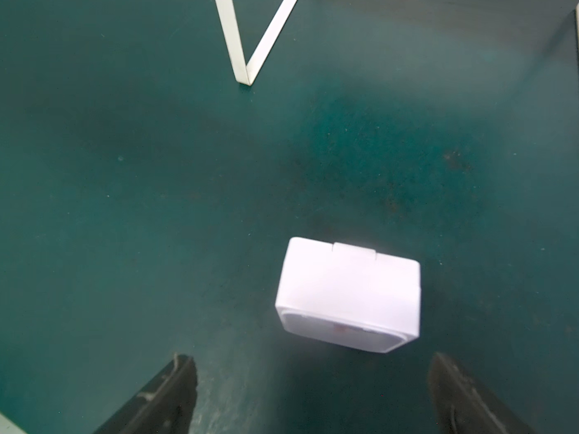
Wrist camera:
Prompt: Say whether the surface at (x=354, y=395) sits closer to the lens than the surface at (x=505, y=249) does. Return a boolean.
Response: true

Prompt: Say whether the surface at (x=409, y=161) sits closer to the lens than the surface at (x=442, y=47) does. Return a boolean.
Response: true

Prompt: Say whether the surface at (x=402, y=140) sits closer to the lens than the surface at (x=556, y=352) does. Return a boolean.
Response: false

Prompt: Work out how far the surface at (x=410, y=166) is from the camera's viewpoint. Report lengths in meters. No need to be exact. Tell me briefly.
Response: About 0.21 m from the camera.

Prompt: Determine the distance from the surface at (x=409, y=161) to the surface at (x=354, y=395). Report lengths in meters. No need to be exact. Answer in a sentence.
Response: My estimate is 0.16 m.

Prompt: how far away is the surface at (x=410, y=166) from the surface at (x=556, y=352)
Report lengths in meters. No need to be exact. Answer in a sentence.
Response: It's about 0.14 m.

